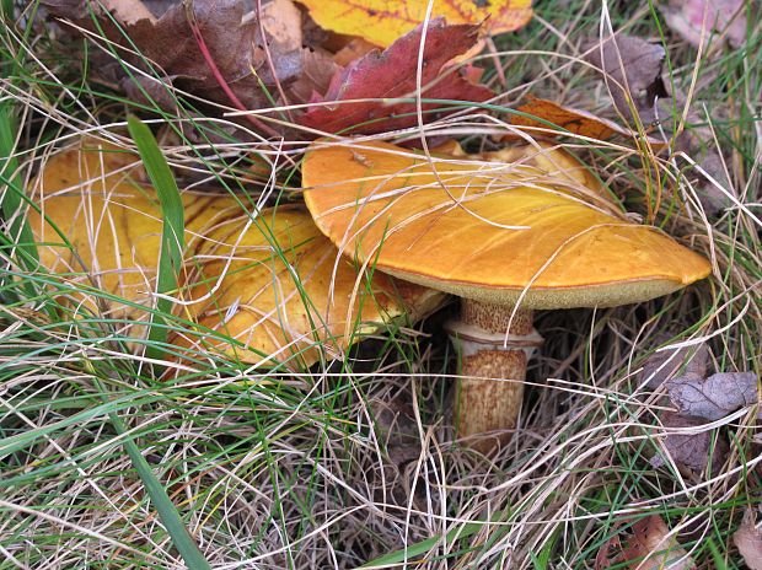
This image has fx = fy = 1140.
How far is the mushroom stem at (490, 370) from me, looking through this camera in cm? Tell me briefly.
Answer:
32.2 centimeters or so.
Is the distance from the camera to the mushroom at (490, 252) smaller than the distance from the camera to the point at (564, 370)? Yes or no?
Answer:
Yes.
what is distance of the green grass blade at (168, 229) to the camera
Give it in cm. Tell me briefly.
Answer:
The green grass blade at (168, 229) sits about 29.5 centimeters away.
